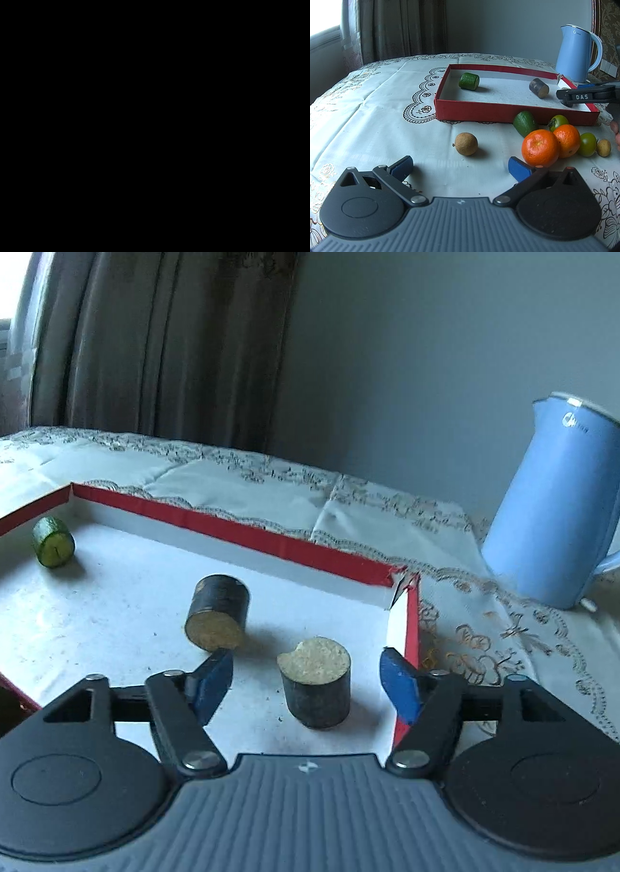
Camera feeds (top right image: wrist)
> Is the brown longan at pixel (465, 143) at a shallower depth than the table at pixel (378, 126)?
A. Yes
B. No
A
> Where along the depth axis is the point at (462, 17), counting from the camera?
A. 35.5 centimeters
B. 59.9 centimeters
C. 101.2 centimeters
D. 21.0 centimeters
C
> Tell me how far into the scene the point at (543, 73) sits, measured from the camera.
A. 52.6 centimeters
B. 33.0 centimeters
B
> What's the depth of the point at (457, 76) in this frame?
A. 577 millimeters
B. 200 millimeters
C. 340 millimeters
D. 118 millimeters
C
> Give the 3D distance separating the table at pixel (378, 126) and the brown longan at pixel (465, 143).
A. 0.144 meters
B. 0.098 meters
A
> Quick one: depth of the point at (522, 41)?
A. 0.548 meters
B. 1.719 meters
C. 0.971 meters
C
